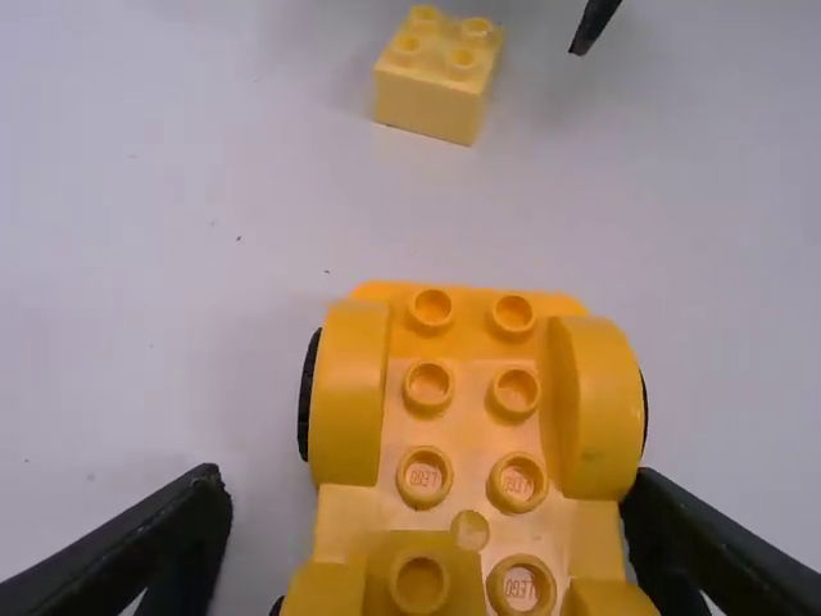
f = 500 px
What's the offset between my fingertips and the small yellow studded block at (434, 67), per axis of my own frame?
right: 0.3 centimetres, then up: 7.3 centimetres, then forward: 8.8 centimetres
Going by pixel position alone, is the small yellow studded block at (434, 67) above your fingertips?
yes
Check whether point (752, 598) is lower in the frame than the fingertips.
yes
